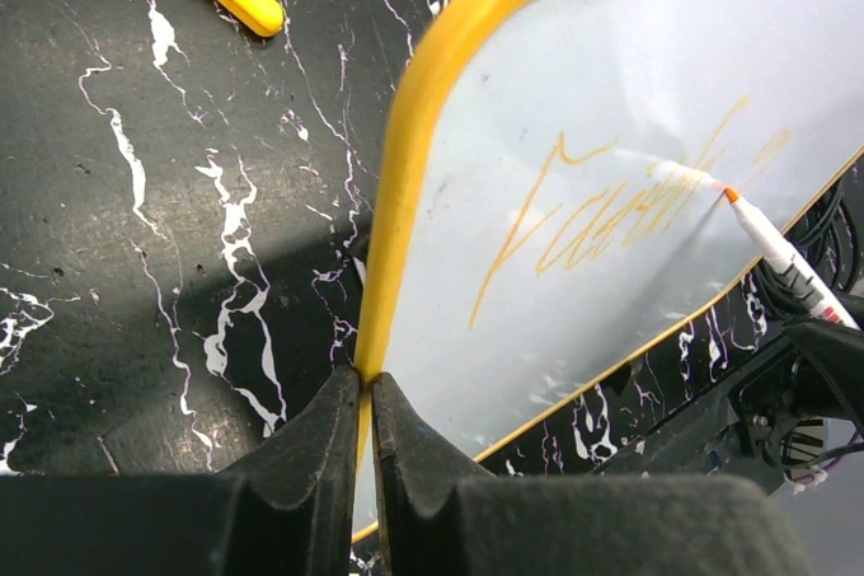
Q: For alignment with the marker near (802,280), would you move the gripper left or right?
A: Right.
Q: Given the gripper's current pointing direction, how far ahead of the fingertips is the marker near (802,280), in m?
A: 0.067 m.
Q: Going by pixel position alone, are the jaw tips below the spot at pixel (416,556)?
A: No.
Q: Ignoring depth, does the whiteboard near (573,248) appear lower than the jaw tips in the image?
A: No.
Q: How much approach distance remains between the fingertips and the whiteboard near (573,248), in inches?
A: 1.4 in.
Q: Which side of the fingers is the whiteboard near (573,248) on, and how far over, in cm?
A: Right 6.2 cm.
